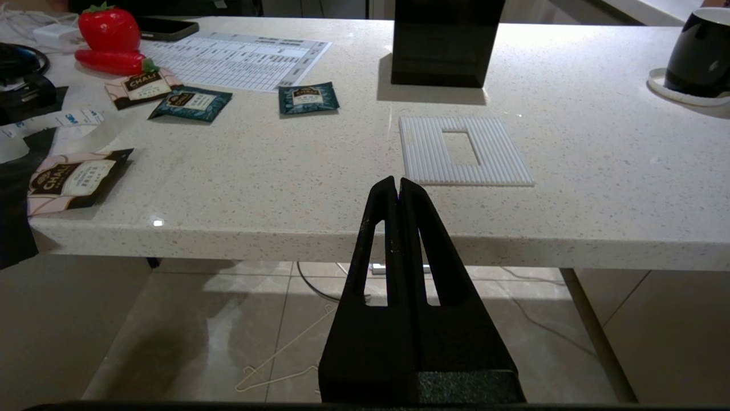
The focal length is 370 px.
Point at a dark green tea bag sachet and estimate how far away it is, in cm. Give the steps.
Pixel: (303, 99)
Edge pixels: (279, 101), (335, 96)
Size in pixels = √((335 - 279)² + (101 - 96)²) = 56 px
Real size ≈ 7.3 cm
Distance from the camera = focal length · real size / size in pixels = 370 · 7.3 / 56 = 48.2 cm
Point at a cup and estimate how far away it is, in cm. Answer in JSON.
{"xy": [698, 69], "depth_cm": 48.9}
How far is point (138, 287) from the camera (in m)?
1.268
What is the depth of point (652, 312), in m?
0.913
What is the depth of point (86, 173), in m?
0.361
